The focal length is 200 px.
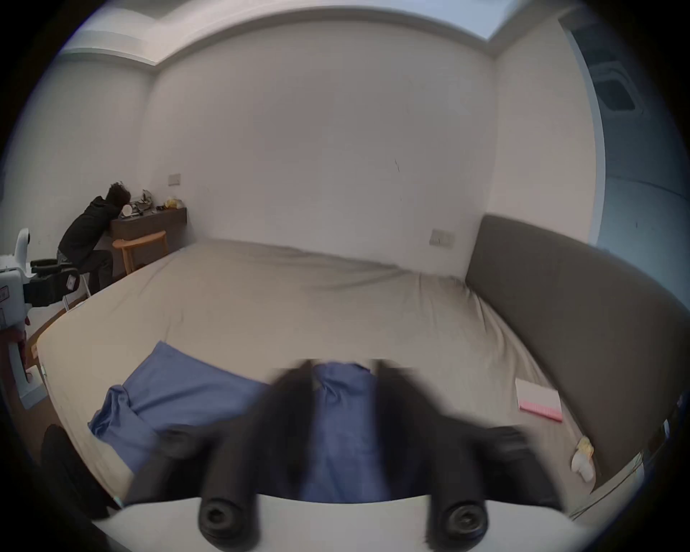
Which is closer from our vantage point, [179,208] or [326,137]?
[326,137]

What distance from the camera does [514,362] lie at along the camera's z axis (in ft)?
1.80

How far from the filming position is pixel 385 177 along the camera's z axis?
115.7 centimetres

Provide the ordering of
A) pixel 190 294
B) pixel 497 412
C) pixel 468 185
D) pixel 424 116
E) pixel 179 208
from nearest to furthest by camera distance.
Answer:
1. pixel 497 412
2. pixel 190 294
3. pixel 424 116
4. pixel 468 185
5. pixel 179 208

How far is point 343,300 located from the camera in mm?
842

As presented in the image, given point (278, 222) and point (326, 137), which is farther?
point (278, 222)

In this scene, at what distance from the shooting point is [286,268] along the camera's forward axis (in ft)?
3.47

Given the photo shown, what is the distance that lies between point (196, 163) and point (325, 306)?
5.062 ft

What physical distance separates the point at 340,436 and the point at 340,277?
2.587 ft

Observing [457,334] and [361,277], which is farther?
[361,277]

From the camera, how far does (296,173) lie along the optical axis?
1.19 meters

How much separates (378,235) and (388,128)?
702 millimetres

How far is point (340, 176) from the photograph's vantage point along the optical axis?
117.8cm

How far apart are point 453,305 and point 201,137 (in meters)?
2.08

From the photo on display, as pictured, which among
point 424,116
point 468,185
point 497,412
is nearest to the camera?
point 497,412

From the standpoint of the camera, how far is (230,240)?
1379 millimetres

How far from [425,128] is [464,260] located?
0.93m

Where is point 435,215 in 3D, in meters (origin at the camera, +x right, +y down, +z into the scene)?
(0.591, -0.397, 1.212)

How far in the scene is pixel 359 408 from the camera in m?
0.40

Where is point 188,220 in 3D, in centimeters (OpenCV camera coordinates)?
(-132.8, -46.9, 135.5)

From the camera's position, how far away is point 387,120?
3.321 feet

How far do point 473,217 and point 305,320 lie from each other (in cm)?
125.6

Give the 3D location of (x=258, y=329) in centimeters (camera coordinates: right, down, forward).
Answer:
(-27.2, 16.9, 59.5)
